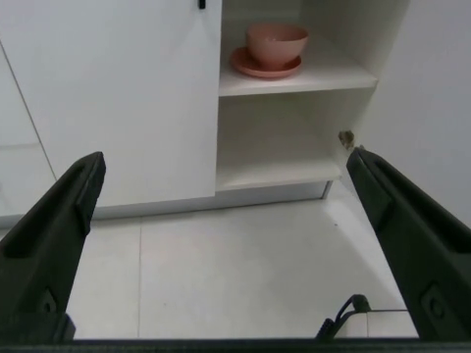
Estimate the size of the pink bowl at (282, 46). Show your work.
Actual span ~ 12.5 cm
Edge pixels: (247, 46), (304, 46)
Apparent span = 304 - 247 = 57 px
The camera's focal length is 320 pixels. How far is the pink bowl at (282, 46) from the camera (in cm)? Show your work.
Depth = focal length * actual span / apparent span = 320 * 12.5 / 57 = 70.2 cm
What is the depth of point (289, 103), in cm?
110.4
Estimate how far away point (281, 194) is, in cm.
94.7
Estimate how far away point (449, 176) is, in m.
0.60
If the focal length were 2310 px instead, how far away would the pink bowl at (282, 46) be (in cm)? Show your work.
Depth = focal length * actual span / apparent span = 2310 * 12.5 / 57 = 506.6 cm
